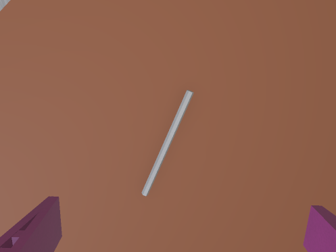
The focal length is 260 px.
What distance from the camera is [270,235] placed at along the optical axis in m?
0.190

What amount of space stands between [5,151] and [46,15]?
0.298ft

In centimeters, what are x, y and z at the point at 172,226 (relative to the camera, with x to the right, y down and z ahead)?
(0.3, 7.0, 18.6)

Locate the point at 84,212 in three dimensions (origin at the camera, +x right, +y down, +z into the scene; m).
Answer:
(-0.058, 0.060, 0.182)

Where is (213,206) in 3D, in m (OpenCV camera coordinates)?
(0.031, 0.055, 0.182)

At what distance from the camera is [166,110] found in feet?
0.533

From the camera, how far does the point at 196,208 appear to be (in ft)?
0.598

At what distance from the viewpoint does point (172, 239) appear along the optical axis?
0.189 metres

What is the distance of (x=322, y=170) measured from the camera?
176 millimetres

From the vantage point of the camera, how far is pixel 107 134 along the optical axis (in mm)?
166

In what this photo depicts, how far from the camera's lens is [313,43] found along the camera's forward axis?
0.153m

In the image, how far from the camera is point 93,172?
173 millimetres

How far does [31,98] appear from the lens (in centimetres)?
15.8

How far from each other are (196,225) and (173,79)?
4.06 inches
